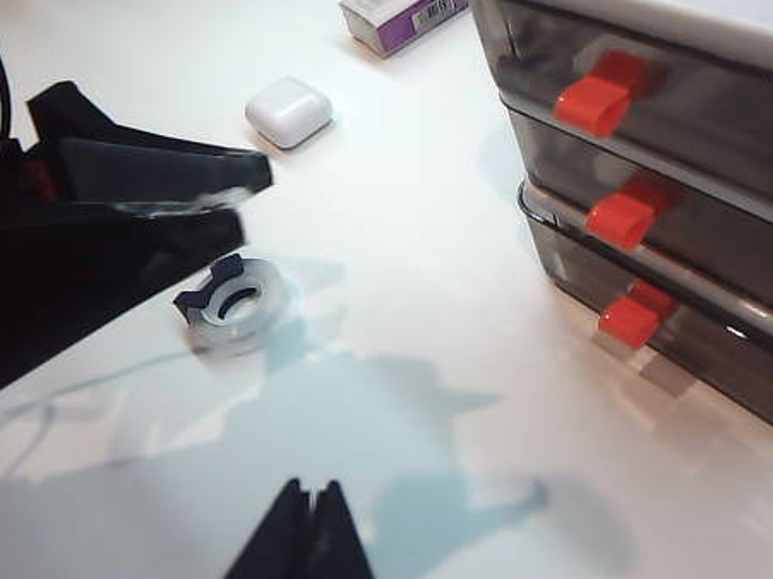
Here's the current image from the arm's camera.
fingertip plane to the tape = 0.248 metres.
the tape lateral side = Left.
